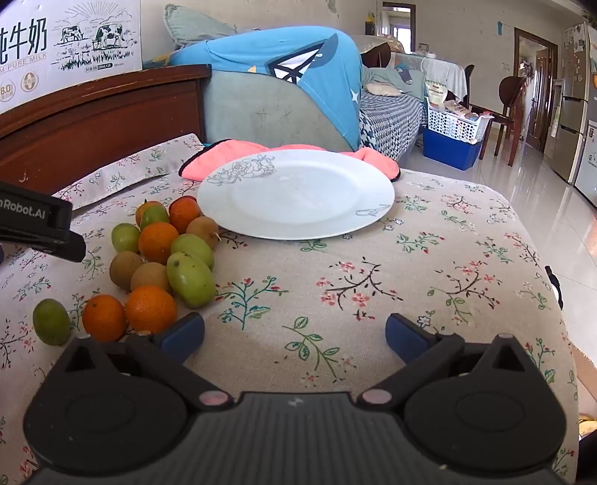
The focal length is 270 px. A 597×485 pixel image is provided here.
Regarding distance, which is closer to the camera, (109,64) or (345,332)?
(345,332)

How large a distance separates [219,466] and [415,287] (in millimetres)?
174

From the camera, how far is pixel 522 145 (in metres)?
2.764

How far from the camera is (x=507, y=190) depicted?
128.0cm

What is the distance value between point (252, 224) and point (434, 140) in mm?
1743

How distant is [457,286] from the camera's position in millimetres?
180

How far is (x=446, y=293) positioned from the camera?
174 mm

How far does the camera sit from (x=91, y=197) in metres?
0.300

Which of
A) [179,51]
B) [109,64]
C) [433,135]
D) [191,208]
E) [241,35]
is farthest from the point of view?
[433,135]

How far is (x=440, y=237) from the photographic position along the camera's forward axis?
23.7 cm

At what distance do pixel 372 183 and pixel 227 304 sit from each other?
0.206 meters

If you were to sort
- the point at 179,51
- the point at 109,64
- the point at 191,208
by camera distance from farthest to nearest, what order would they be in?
the point at 179,51 → the point at 109,64 → the point at 191,208

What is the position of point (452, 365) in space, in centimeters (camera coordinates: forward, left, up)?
(7.1, -5.0, -3.6)

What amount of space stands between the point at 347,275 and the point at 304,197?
4.75 inches

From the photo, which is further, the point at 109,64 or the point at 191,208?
the point at 109,64

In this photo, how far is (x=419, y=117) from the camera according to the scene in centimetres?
144.8

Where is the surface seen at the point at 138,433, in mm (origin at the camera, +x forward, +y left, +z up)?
(39, 31, -36)

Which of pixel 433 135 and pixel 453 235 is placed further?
pixel 433 135

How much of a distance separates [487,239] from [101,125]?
526 mm

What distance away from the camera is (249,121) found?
1.597 feet

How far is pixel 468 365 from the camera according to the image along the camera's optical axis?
7.2cm

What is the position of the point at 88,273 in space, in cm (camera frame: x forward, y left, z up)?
(19.2, 17.7, -1.9)

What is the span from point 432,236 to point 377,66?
208.7cm
